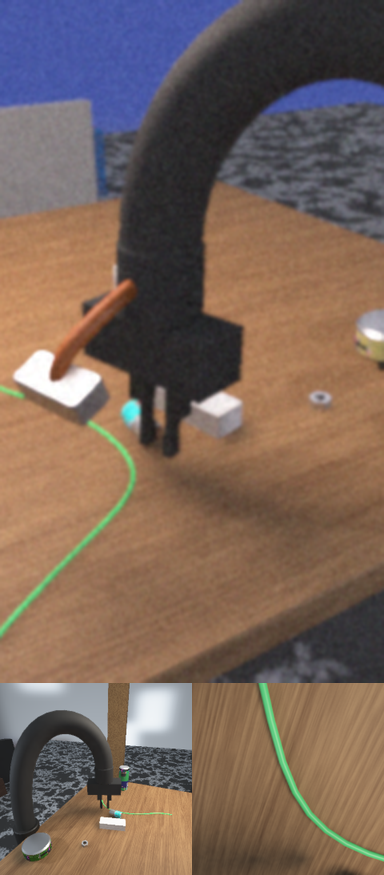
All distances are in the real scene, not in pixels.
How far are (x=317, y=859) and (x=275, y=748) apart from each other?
7.5 centimetres

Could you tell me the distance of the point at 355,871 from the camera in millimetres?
145

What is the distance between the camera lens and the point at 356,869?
14.5cm

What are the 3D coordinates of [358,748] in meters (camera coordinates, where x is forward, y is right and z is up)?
(0.117, 0.036, 0.016)

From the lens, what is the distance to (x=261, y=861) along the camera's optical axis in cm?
14.6

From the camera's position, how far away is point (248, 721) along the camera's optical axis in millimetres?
115

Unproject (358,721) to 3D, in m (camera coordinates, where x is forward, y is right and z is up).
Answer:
(0.112, 0.035, 0.028)

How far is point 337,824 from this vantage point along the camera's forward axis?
0.439 feet

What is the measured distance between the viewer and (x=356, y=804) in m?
0.13

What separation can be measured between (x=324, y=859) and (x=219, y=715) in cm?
10.2

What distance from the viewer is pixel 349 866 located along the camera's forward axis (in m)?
0.14

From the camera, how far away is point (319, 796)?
0.13m

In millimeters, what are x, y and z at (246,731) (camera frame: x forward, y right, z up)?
(117, -21, 23)

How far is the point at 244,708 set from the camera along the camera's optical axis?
0.372 ft

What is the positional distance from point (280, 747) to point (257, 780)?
23mm
